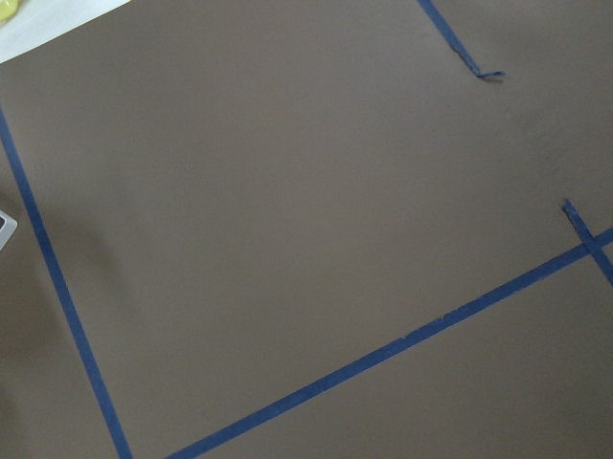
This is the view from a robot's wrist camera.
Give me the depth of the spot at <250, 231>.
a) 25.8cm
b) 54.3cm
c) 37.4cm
c)
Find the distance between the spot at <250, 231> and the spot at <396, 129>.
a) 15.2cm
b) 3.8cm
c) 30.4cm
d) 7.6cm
a)
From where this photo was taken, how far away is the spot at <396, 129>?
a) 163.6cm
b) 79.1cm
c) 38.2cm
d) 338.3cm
c)
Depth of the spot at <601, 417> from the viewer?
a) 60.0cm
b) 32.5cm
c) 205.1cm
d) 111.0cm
b)
